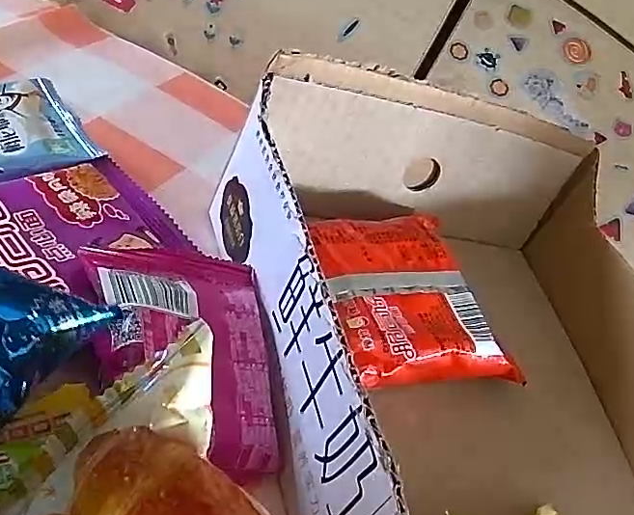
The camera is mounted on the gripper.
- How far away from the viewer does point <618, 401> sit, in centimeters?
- ~33.3cm
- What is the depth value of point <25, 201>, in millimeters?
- ~243mm
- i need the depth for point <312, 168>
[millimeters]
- ~318mm
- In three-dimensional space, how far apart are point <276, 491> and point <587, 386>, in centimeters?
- ~19.1cm
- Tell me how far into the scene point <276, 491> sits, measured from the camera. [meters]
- ~0.236m
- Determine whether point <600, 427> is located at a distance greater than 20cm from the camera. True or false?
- True
